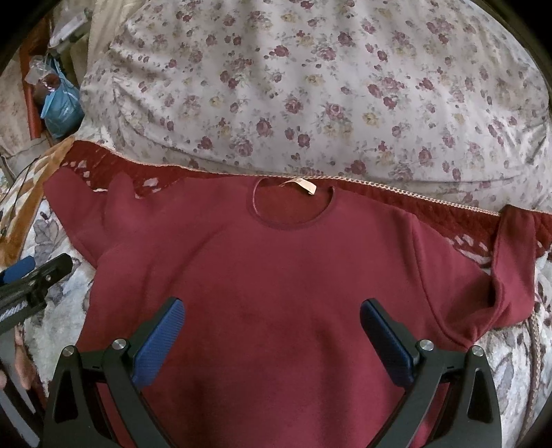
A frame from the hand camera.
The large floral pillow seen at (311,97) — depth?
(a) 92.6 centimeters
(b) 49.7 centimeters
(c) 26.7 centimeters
(c)
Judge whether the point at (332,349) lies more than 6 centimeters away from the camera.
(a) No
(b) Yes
(b)
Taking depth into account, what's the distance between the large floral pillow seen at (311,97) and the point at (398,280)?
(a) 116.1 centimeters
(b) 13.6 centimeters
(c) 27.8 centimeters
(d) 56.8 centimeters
(c)
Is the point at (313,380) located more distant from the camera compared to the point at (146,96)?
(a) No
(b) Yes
(a)
